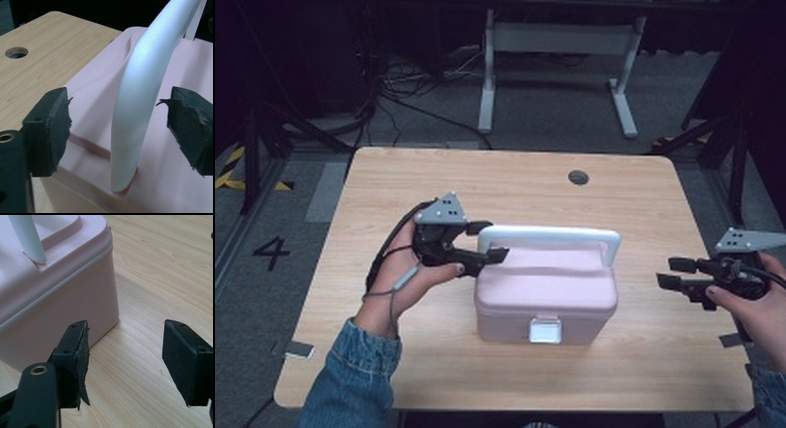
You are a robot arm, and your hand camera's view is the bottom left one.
[request] What's the distance from my viewpoint to the box seen at (12, 282)? Give it in cm. No need to be exact.
[reply] 14 cm.
[request] Range to the spot at (111, 415)? Give it in cm. No need to be exact.
[reply] 22 cm.
[request] Tell me the distance from the viewpoint to the spot at (174, 240). Give it in cm. No need to be exact.
[reply] 37 cm.
[request] Would the spot at (102, 294) be farther from the viewpoint than the spot at (36, 287)? Yes or no?
[reply] Yes.
[request] So how far away from us is the spot at (2, 409) in this picture? Give it in cm. No need to be exact.
[reply] 6 cm.
[request] distance from camera to the spot at (22, 321)? Give it in cm. No need to be exact.
[reply] 15 cm.
[request] Camera distance of the spot at (89, 277)? Give it in cm. No need to be exact.
[reply] 18 cm.
[request] Work out how far the box seen at (12, 282) is from the spot at (22, 321). Give it in cm. No need to be exact.
[reply] 3 cm.
